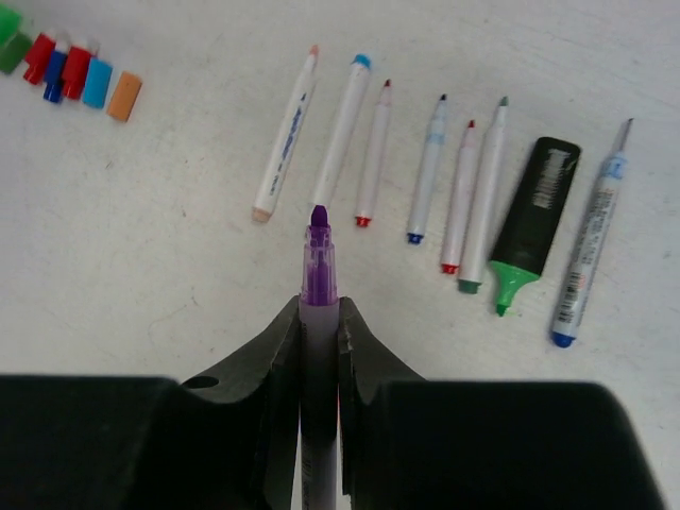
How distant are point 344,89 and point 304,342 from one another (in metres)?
0.178

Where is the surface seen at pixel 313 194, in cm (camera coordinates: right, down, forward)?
(-1.5, -3.9, 24.4)

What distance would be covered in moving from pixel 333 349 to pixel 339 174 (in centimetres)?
15.1

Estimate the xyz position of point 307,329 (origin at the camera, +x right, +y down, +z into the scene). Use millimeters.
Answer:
(-10, 20, 123)

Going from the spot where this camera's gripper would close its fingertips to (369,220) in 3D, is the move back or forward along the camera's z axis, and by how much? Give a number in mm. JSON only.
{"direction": "forward", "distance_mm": 94}

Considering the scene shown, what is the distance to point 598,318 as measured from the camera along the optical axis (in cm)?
22.4

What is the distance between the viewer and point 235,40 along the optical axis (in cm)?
26.9

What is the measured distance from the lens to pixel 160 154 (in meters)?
0.276

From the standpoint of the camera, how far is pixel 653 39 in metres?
0.224

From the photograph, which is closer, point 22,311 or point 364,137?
point 364,137

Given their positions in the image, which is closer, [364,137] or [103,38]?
[364,137]

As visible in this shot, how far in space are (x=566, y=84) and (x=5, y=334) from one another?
0.401 metres

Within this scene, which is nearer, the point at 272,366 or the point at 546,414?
the point at 546,414

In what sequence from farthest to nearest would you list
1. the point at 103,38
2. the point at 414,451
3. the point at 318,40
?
1. the point at 103,38
2. the point at 318,40
3. the point at 414,451

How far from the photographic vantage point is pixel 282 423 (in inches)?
3.30

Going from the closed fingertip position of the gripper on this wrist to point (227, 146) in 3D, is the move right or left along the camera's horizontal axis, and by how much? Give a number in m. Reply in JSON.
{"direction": "left", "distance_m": 0.066}

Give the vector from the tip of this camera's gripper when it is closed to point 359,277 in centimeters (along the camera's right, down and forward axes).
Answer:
(1.8, -0.7, 9.9)

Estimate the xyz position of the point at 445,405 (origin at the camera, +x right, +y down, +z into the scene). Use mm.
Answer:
(8, 12, 33)

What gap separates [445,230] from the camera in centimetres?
24.0

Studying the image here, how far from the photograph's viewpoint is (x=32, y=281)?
0.955 ft

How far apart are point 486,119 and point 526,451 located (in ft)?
0.782

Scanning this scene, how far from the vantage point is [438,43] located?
0.245 metres

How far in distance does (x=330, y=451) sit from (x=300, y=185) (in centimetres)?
17.1

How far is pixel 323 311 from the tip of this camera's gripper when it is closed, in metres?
0.026

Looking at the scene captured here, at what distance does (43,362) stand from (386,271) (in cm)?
24.7

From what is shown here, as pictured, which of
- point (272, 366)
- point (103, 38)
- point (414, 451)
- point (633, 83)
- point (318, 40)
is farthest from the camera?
point (103, 38)

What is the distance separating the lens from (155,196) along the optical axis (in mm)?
275
